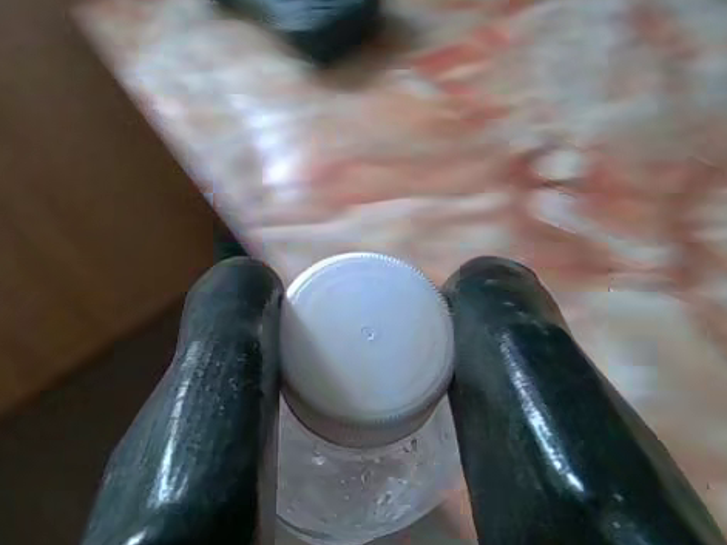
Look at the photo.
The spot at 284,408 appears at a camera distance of 9.9 centimetres.
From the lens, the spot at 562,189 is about 33.7 centimetres away.
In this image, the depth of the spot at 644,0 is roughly 43.0 centimetres.
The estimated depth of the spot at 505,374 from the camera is 7.2 centimetres.
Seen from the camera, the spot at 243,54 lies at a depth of 47.5 centimetres.
